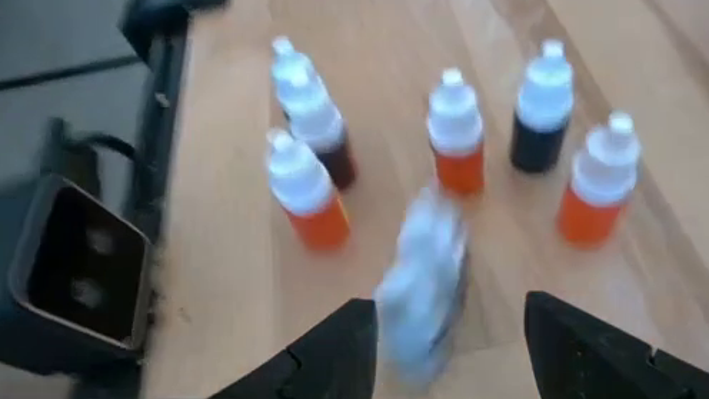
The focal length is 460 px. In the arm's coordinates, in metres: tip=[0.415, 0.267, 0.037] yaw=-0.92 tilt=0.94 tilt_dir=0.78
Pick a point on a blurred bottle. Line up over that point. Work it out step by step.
Blurred bottle: at (428, 292)
Where the gripper would land: (464, 356)
Offset right in the image ~ -0.007 m
Offset up in the image ~ 0.010 m
Image right, in the arm's axes = (cos(yaw), sin(yaw)) = (cos(-0.92), sin(-0.92)) = (0.606, -0.796)
Image up, in the arm's axes = (-sin(yaw), cos(yaw)) = (0.796, 0.606)
Move = offset right * image right + offset up * image up = -0.007 * (0.606, -0.796) + 0.010 * (0.796, 0.606) = (0.004, 0.012) m
New position = tip + move = (0.415, 0.267) + (0.004, 0.012) = (0.419, 0.279) m
Distance to move = sqrt(0.004**2 + 0.012**2) = 0.013 m
Lined up before moving (within 0.02 m)? 0.013 < 0.02, so yes
